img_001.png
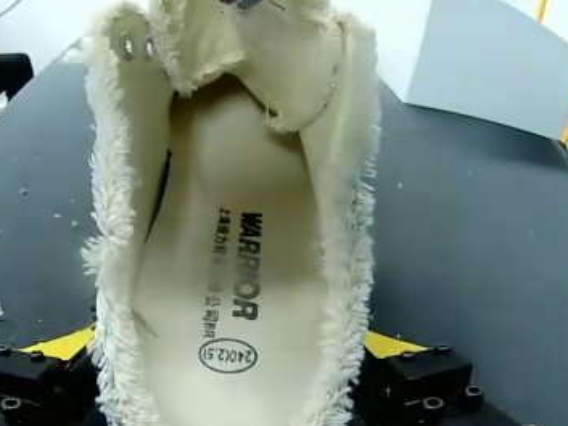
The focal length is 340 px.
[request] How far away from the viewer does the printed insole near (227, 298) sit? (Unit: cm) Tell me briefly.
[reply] Depth: 10.4 cm.
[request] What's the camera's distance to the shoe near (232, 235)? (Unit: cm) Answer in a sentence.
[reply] The shoe near (232, 235) sits about 11.7 cm away.
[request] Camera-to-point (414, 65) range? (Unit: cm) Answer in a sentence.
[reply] Point (414, 65) sits about 29.1 cm away.
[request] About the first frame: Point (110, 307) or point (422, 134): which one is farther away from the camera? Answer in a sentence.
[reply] Point (422, 134) is farther.
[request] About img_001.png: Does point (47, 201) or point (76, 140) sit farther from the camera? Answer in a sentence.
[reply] Point (76, 140) is deeper.
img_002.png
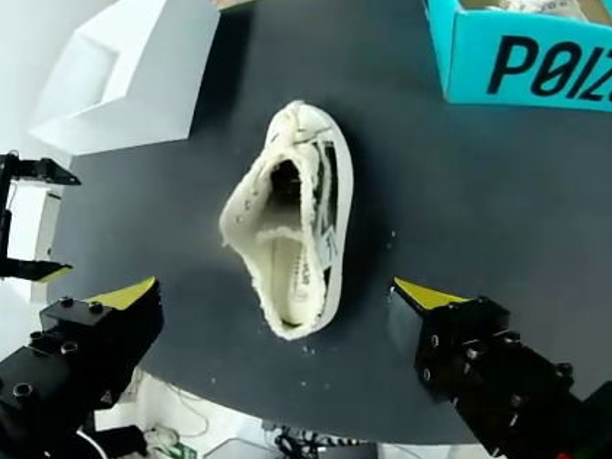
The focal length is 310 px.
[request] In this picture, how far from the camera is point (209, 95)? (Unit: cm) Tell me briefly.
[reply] Close to 45.2 cm.
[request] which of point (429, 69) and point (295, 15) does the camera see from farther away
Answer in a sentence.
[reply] I'd go with point (295, 15).
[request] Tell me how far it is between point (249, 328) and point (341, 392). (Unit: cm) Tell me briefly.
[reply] Best guess: 13.6 cm.
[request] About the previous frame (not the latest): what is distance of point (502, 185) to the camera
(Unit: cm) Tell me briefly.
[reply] Around 24.2 cm.
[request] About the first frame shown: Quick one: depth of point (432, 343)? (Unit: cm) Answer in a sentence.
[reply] It's about 13.3 cm away.
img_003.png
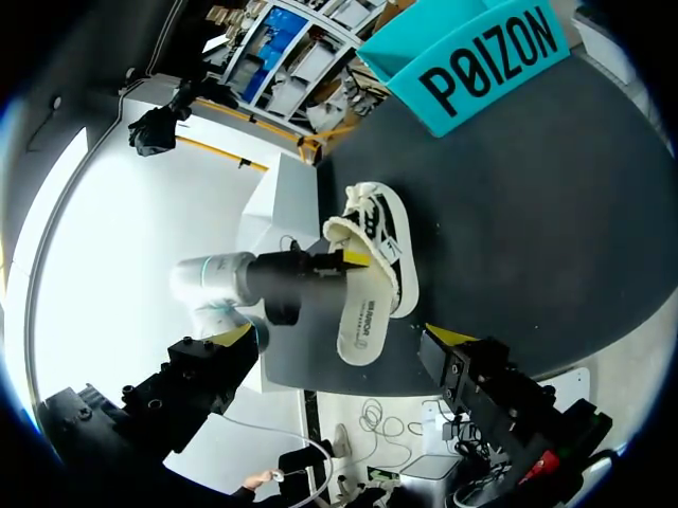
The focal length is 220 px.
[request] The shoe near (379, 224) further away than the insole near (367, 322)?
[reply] Yes.
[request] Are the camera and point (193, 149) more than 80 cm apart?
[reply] Yes.
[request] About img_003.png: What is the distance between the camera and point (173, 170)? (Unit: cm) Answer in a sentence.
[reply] I'd say 142.7 cm.
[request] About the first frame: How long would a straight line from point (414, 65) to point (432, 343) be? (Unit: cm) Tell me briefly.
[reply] Approximately 26.0 cm.
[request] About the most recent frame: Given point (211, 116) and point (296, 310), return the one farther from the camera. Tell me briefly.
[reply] Farther: point (211, 116)
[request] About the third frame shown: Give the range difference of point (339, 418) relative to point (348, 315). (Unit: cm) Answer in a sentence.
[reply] Point (339, 418) is farther by 102.7 cm.
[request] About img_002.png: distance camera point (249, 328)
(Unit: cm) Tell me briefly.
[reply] Approximately 36.3 cm.
